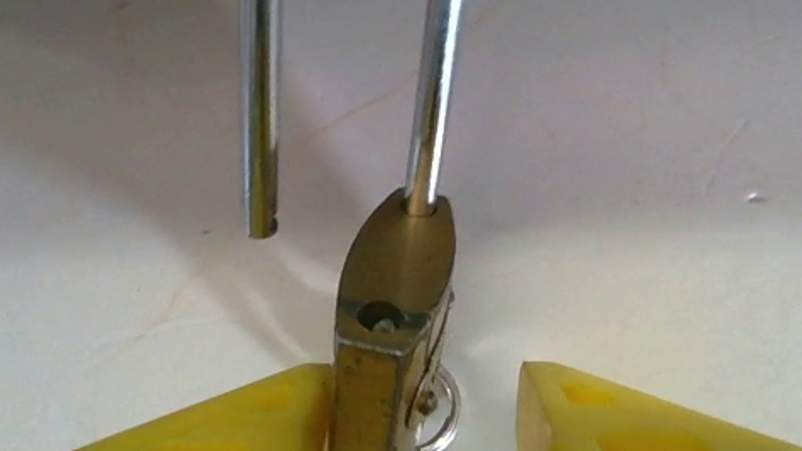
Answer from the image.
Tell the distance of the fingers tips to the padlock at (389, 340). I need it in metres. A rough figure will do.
0.02
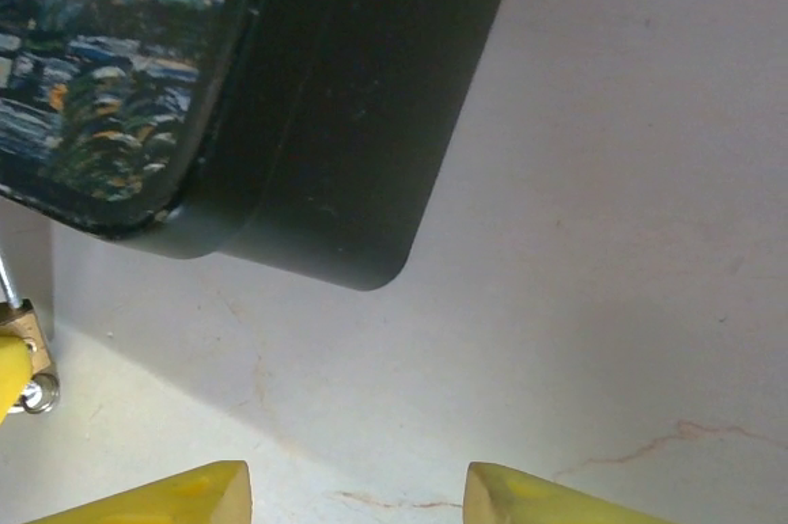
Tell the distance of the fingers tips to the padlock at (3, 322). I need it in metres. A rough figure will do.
0.15
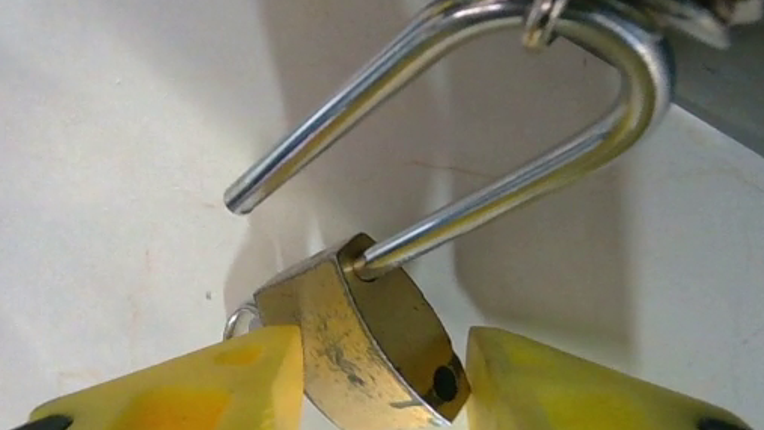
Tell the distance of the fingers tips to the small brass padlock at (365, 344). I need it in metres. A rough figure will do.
0.01
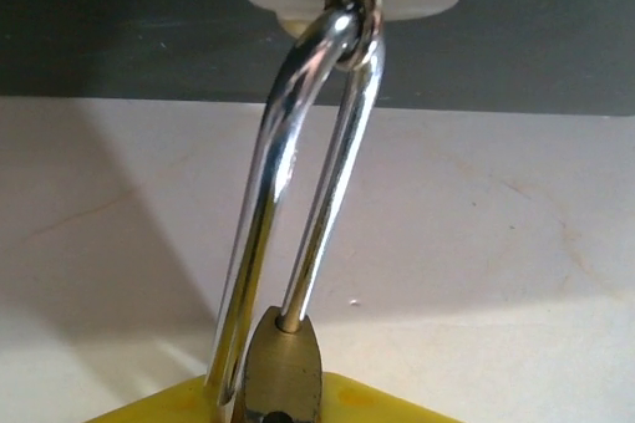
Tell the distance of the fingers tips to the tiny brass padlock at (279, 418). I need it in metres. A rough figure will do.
0.02
